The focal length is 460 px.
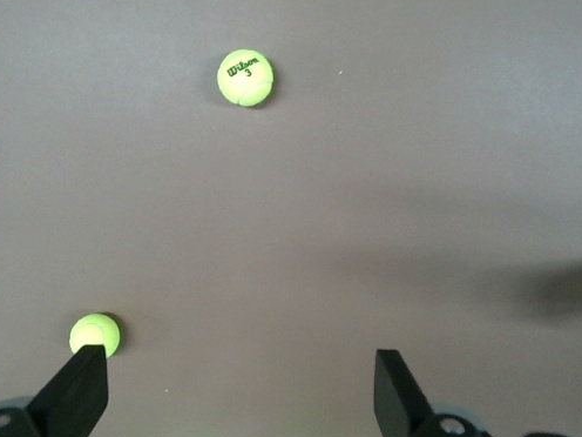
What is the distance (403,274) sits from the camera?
64.7 centimetres

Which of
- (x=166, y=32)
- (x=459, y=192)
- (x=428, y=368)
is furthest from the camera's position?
(x=428, y=368)

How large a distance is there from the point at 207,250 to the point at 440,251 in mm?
325

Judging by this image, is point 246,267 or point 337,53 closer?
point 337,53

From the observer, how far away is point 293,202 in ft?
2.05

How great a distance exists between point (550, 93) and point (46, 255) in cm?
72.4

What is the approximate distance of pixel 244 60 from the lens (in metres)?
0.53

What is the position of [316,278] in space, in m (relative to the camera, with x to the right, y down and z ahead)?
(0.035, 0.085, 0.647)

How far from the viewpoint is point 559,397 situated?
0.69 metres

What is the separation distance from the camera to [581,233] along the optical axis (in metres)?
0.64

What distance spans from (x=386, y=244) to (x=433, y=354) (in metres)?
0.18

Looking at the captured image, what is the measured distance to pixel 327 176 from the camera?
2.023 feet

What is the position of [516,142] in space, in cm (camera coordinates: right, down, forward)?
(29.8, -10.1, 60.9)

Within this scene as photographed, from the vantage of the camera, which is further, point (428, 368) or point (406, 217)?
point (428, 368)

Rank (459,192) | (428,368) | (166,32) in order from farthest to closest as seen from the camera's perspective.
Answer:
(428,368), (459,192), (166,32)

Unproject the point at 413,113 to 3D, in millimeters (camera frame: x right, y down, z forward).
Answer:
(160, -138, 599)

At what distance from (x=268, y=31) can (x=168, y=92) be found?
153mm

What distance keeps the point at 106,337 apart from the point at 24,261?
16.7 cm

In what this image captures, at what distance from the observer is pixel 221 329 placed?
2.179 feet

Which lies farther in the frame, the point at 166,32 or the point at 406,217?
the point at 406,217

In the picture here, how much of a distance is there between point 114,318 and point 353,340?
35.1 centimetres

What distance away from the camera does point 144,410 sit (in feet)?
2.28

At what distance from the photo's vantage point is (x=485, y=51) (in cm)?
58.2
